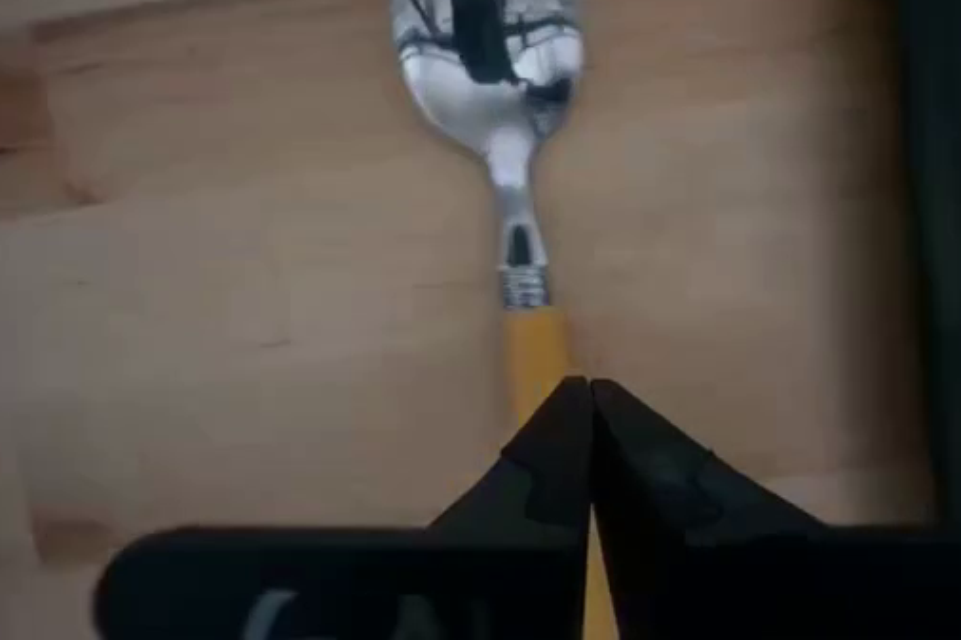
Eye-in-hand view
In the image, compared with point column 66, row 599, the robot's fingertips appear higher.
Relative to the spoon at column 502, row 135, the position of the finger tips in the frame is lower.
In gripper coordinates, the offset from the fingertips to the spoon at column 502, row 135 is 1.9 centimetres left, 4.3 centimetres up and 5.2 centimetres forward.
